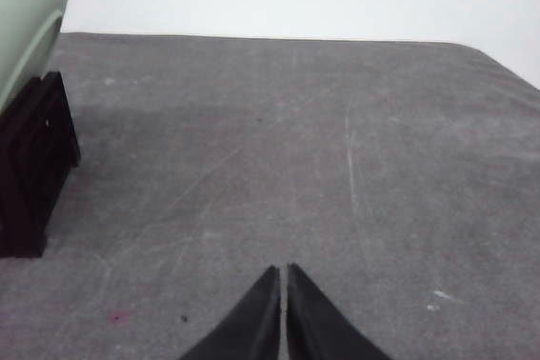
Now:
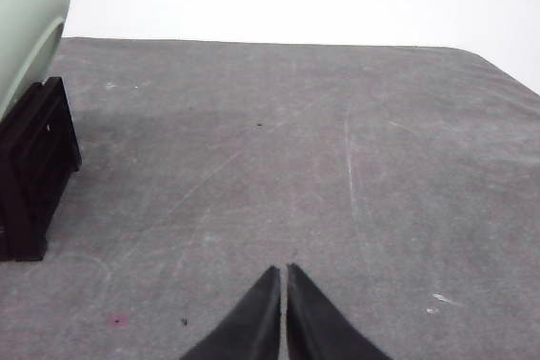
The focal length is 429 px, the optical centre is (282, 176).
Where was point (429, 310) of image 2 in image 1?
[429, 306]
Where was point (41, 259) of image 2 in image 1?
[40, 255]
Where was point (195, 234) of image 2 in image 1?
[195, 231]
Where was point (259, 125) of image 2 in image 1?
[259, 120]
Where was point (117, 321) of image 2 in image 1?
[117, 318]
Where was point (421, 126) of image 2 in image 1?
[422, 122]
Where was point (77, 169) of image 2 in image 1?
[76, 164]
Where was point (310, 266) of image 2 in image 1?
[311, 262]
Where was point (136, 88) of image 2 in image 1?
[136, 83]
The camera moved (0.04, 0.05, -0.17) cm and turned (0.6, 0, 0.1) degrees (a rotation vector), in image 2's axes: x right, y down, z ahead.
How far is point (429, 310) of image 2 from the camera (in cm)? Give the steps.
Same point in image 1: (429, 306)
Lens distortion: small
With the camera's turn undone = (429, 306) rotated by (-0.6, 0, -0.1) degrees = (430, 311)
Parallax in x = 430 - 429 = 1 px, too small to triangulate
Depth by eye: about 26.4 cm
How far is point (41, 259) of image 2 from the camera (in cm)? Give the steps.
Same point in image 1: (40, 255)
Lens distortion: small
With the camera's turn undone = (40, 255) rotated by (-0.6, 0, -0.1) degrees = (40, 260)
Parallax in x = 40 - 41 = -1 px, too small to triangulate
Depth by eye: about 27.8 cm
